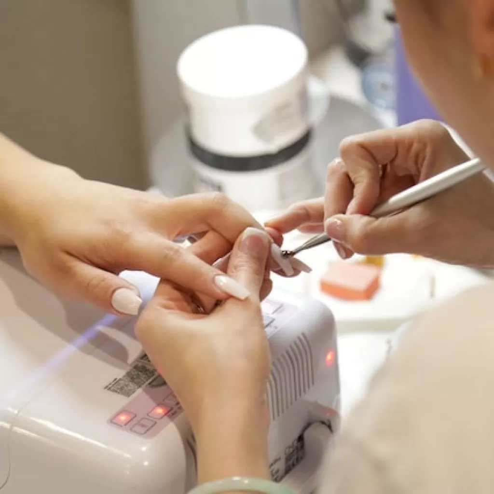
Depth estimate for the white jar lid at <241, 62>, please. No need to be exact. Reply in plain English.

Its depth is about 1011 mm.

Camera distance of the white pen-like tool at <408, 198>? No need to be exact. Reply in plain English.

The white pen-like tool at <408, 198> sits about 767 mm away.

So which is further, point <141, 6> or point <434, 27>? Reply in plain English.

Point <141, 6> is farther.

Measure the white pen-like tool at <408, 198> to point <141, 6>, straight line. No need to be exact. Reply in plain English.

My estimate is 471 mm.

